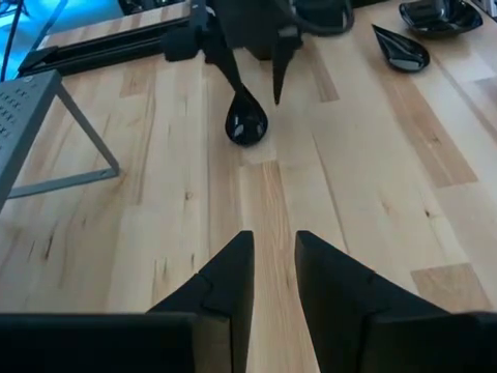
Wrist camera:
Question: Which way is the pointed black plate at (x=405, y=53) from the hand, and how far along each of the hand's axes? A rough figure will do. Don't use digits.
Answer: Right: nineteen centimetres, up: seven centimetres, forward: thirty-five centimetres.

